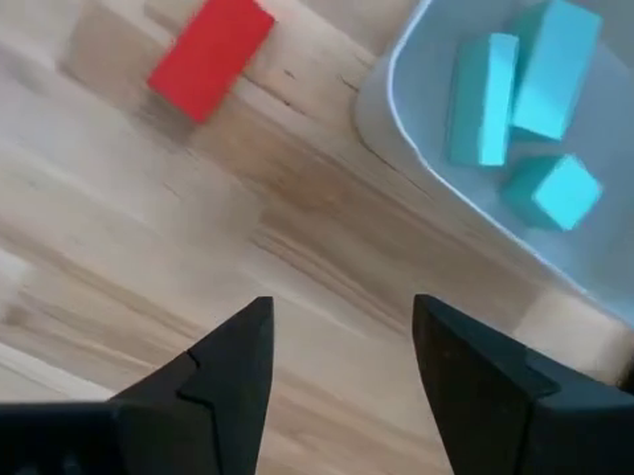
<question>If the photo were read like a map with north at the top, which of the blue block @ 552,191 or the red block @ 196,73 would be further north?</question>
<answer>the red block</answer>
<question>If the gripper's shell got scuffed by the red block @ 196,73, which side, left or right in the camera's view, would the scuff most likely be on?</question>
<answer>left</answer>
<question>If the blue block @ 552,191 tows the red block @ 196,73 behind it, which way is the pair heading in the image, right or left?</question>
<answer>right</answer>
